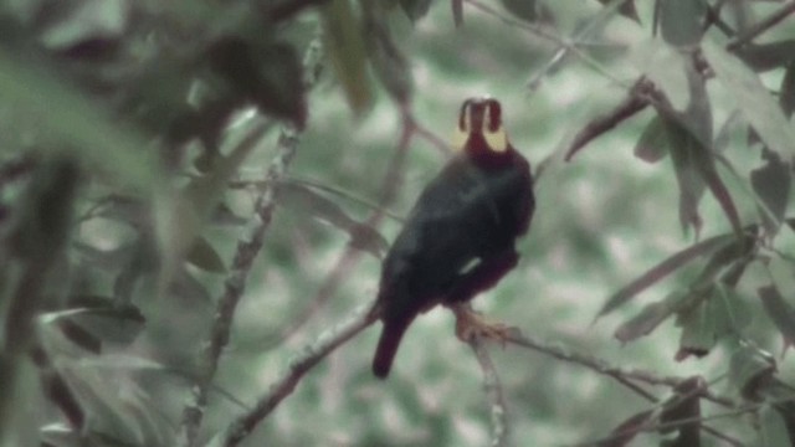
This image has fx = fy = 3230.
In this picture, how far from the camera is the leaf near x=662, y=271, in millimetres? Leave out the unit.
2318
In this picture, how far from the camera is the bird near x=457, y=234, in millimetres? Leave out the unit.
2976
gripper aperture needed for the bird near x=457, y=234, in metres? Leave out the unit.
0.109
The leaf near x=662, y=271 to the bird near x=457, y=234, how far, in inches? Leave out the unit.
26.5
